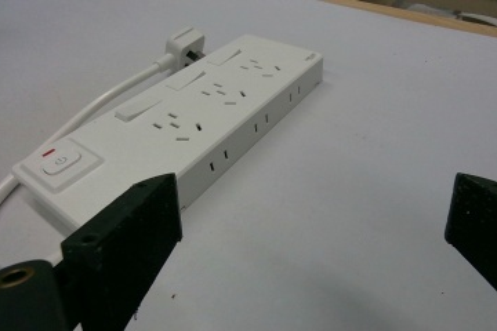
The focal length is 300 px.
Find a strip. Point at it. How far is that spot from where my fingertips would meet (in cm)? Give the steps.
Where the fingertips would meet: at (309, 182), depth ≈ 11.2 cm
Strip: at (193, 117), depth ≈ 19.3 cm
Forward = object depth - fingertip depth = 19.3 - 11.2 = 8.1 cm
Right of the fingertips ≈ -6.8 cm
Down from the fingertips ≈ -3.7 cm
Distance = √(forward² + right² + down²) = √(8.1² + (-6.8)² + (-3.7)²) = 11.2 cm
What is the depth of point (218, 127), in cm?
18.6
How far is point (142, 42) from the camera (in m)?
0.336
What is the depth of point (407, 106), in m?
0.238
